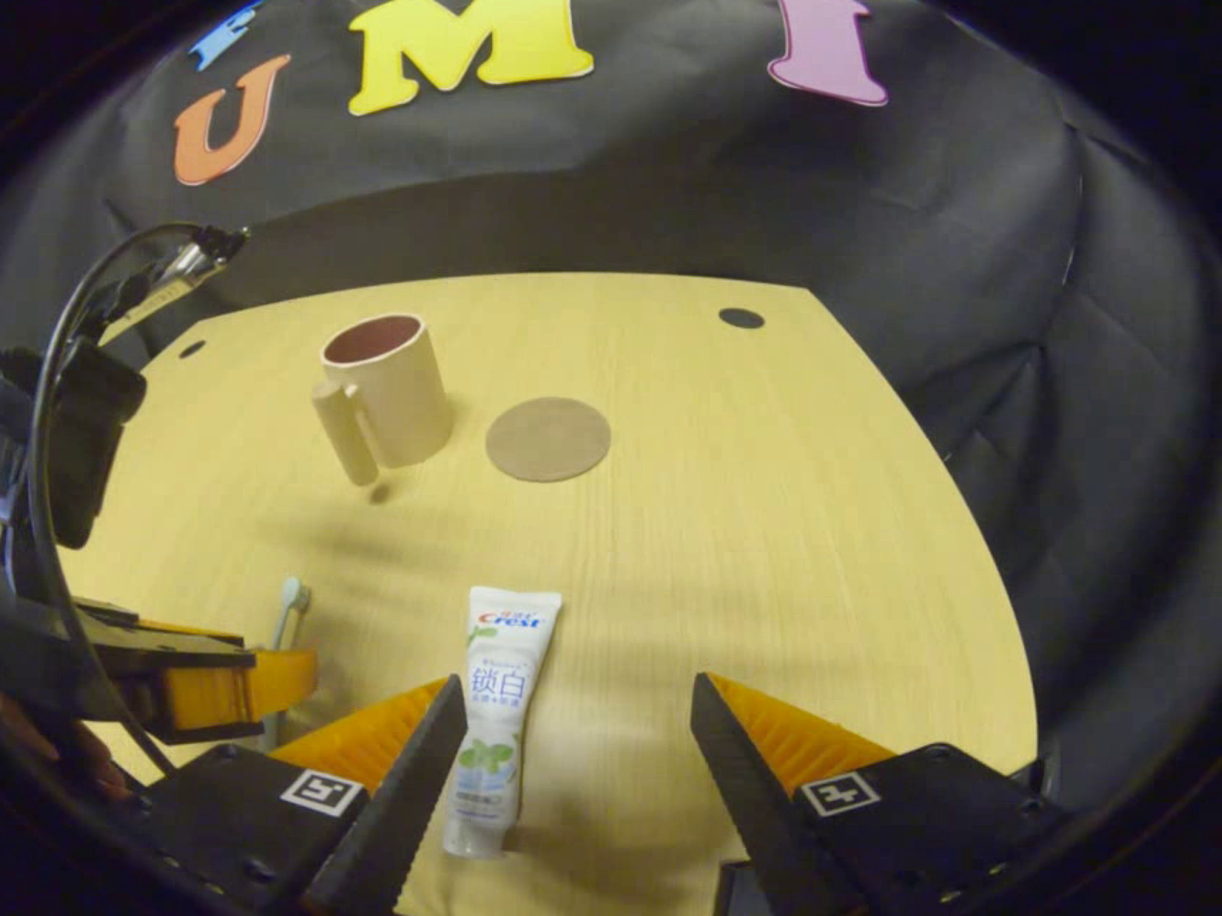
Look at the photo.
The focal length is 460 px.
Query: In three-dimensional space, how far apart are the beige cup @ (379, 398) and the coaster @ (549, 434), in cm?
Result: about 13 cm
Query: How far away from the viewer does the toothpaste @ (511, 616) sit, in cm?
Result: about 22 cm
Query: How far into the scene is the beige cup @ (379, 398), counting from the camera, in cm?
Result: about 28 cm
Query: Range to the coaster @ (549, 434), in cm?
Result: about 34 cm
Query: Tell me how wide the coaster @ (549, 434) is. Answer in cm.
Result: about 9 cm
